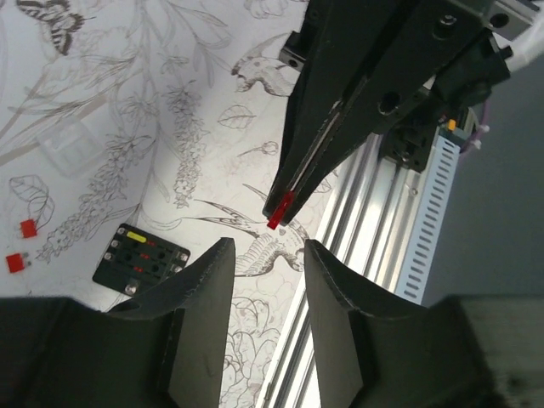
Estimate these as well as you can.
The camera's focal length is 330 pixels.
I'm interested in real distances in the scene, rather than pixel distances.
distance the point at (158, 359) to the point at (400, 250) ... 0.419 meters
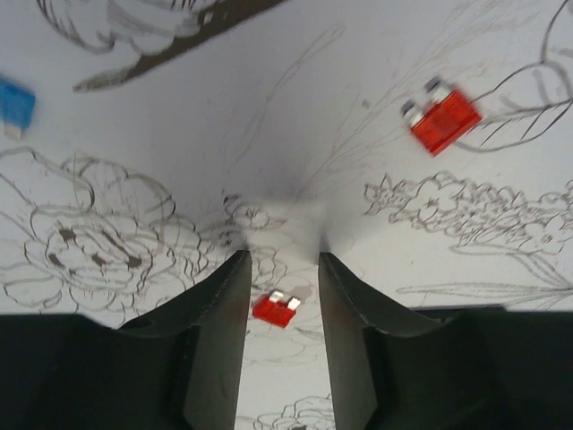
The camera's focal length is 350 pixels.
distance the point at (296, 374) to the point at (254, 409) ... 0.057 meters
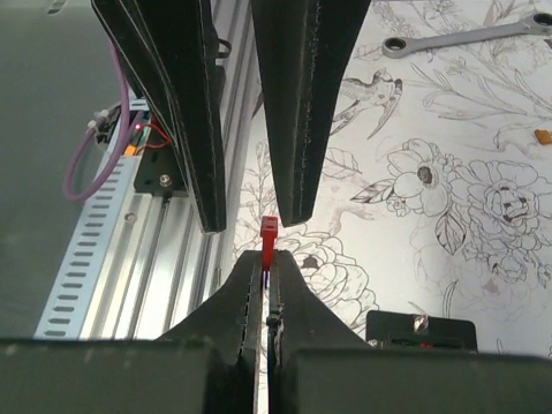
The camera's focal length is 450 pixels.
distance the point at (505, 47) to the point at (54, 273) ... 0.583 meters
